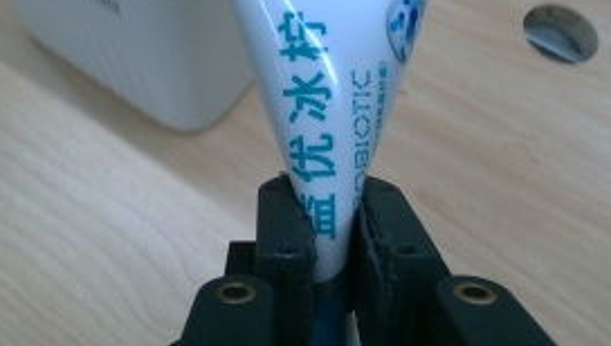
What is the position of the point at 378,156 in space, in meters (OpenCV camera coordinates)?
(0.040, -0.009, 0.275)

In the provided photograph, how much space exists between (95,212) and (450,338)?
8.65 inches

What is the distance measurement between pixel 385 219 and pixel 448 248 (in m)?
0.182

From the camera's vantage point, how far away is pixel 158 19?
18.2cm

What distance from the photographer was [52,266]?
231 millimetres

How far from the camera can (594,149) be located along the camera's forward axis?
0.958 ft

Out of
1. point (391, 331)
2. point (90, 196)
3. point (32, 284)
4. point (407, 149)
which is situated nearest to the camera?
point (391, 331)

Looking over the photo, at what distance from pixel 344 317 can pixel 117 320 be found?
0.167 m

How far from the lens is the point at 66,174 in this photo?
0.826ft

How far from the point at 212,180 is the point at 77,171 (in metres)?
0.072

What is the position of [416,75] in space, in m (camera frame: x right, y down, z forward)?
(0.067, -0.059, 0.302)

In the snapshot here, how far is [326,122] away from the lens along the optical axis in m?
0.080

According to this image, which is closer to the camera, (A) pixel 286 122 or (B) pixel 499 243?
(A) pixel 286 122

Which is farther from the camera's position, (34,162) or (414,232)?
(34,162)

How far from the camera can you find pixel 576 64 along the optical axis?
1.047ft

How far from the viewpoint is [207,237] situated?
0.804ft

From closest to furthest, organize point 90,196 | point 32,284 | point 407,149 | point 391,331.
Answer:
point 391,331
point 32,284
point 90,196
point 407,149

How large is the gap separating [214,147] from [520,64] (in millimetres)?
198

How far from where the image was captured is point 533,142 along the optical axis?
290 mm

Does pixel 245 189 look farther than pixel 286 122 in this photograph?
Yes

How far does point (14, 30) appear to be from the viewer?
28.7 cm

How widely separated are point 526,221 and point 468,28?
0.133 m

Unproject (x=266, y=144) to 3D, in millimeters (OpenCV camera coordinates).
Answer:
(-22, -15, 271)
